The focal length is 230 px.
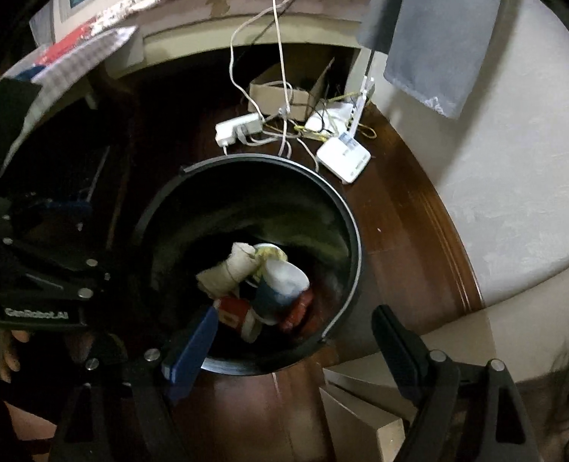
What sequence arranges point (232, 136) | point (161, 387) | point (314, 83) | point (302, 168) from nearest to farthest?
point (161, 387), point (302, 168), point (232, 136), point (314, 83)

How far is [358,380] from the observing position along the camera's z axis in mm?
183

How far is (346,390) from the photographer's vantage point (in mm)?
217

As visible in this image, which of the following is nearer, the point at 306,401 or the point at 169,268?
the point at 169,268

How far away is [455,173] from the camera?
40.3cm

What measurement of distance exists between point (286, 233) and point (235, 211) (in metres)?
0.096

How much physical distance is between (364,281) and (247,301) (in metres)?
0.242

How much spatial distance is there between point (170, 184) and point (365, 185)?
47.4cm

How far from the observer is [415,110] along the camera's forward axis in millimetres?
477

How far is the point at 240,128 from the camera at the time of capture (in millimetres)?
601

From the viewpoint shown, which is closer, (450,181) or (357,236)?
(357,236)

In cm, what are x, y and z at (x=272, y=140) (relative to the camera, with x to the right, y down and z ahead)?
(-3.5, -26.2, 63.7)

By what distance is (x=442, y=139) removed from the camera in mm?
415

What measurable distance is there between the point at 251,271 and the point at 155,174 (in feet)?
1.419

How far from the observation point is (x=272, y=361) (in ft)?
0.532

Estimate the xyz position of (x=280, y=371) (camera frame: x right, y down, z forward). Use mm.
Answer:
(-9, 251, 360)

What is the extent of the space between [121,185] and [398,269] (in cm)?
66.6

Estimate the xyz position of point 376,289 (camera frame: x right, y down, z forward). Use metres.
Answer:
(0.190, 0.120, 0.442)

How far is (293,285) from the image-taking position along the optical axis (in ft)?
1.038

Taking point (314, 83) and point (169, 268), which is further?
point (314, 83)

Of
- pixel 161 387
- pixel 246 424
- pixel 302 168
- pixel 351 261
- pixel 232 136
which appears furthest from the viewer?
pixel 232 136

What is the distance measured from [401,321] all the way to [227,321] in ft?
1.120

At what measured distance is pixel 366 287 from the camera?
0.445m
